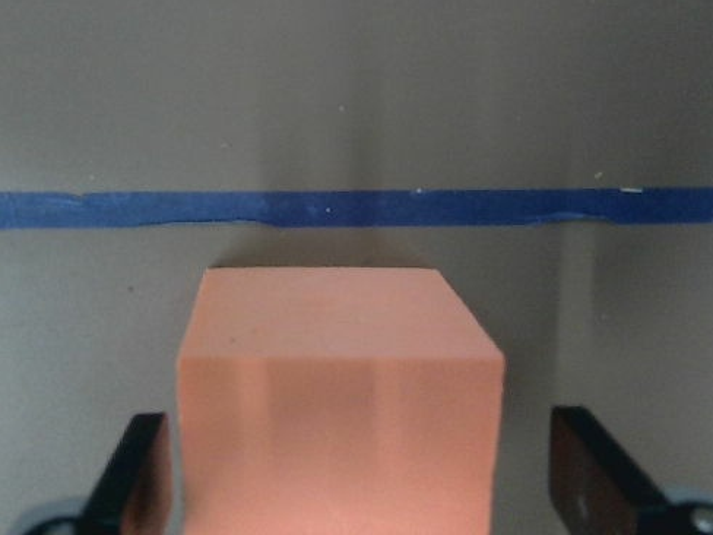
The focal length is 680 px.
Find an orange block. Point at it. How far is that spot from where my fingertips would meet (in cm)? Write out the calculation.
Where the fingertips would meet: pixel (355, 431), depth ≈ 16.0 cm
Orange block: pixel (339, 388), depth ≈ 12.7 cm
Ahead = object depth - fingertip depth = 12.7 - 16.0 = -3.3 cm
Right of the fingertips ≈ -0.6 cm
Down from the fingertips ≈ -2.0 cm
Distance = sqrt(ahead^2 + right^2 + down^2) = sqrt((-3.3)^2 + (-0.6)^2 + (-2.0)^2) = 3.9 cm
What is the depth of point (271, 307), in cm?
15.2
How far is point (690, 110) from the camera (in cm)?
18.0
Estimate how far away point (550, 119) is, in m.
0.179
